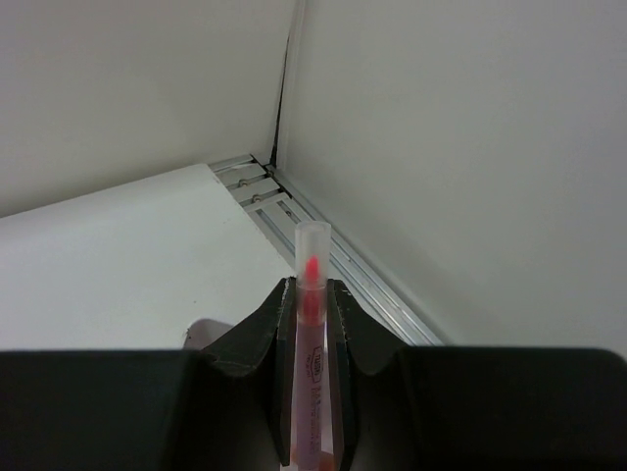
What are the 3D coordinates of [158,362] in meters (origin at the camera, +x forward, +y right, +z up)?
(0.033, -0.013, -0.011)

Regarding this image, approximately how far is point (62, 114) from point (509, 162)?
36.9 centimetres

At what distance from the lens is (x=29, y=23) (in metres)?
0.268

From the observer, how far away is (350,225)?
0.467 meters

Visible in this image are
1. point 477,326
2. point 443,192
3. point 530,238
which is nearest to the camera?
point 530,238

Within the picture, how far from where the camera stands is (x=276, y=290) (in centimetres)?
12.9

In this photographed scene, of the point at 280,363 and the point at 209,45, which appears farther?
the point at 209,45

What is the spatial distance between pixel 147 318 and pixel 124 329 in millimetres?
18

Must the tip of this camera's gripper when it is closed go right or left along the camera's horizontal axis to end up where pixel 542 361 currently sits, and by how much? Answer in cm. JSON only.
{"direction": "right", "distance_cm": 2.0}

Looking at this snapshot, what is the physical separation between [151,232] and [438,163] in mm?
274

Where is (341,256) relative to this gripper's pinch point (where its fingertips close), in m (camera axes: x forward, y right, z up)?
(0.284, 0.035, -0.005)

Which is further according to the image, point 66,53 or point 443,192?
point 443,192

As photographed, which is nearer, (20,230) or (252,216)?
(20,230)

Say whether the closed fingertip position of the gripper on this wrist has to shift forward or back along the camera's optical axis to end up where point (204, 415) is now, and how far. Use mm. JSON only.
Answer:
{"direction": "back", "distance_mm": 109}

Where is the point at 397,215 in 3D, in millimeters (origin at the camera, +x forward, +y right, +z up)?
(408, 92, 19)

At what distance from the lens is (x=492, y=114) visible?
0.294m

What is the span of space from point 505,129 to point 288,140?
0.275m

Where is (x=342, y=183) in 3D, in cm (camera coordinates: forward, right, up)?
(45.4, 3.8, 5.9)

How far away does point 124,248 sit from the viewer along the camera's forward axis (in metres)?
0.346

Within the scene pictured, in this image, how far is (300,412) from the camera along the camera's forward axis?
0.137 m

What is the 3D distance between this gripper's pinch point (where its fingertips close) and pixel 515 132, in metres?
0.227

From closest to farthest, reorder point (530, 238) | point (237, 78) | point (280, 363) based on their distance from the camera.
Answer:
point (280, 363) < point (530, 238) < point (237, 78)

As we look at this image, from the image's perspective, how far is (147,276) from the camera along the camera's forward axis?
1.092ft

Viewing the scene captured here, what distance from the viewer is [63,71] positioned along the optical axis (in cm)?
30.1

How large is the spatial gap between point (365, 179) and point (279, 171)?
139 mm

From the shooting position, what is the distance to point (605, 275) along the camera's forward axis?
27.6 centimetres

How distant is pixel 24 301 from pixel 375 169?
0.334m
